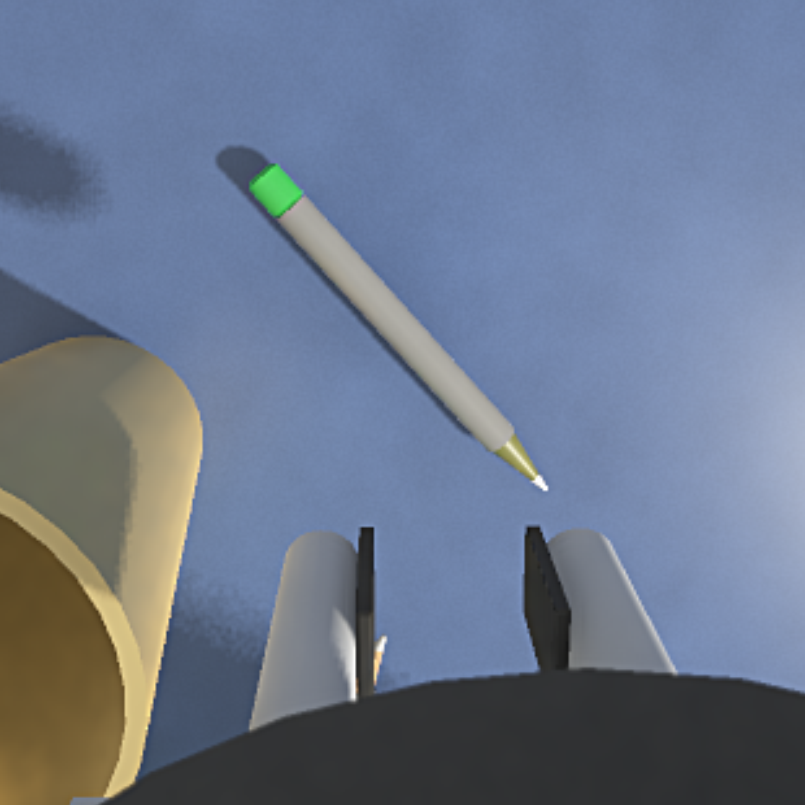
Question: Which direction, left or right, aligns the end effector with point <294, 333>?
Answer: left

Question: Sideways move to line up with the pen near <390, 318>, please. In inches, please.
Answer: left: 0.3 inches

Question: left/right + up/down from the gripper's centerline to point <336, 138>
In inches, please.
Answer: left: 0.8 inches, up: 2.3 inches

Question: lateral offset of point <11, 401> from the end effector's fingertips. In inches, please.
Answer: left: 2.8 inches

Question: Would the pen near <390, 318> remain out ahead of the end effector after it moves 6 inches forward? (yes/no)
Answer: no

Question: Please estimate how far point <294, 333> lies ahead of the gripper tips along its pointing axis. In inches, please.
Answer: 3.2 inches

